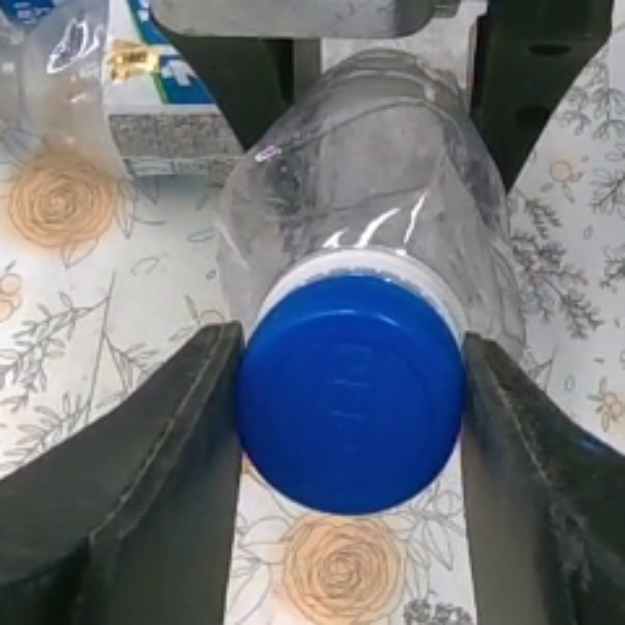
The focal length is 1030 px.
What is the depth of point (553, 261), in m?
0.388
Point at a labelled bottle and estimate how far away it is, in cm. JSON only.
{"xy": [79, 82], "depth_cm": 34.3}
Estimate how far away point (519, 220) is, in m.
0.395
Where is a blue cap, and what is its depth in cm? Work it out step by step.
Pixel: (350, 378)
Edges: (337, 512), (363, 274)
Span in pixels = √((363 - 337)² + (512 - 274)²) = 239 px
True span ≈ 3.1 cm
Depth = focal length · true span / span in pixels = 1030 · 3.1 / 239 = 13.4 cm
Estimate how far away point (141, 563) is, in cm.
8.1
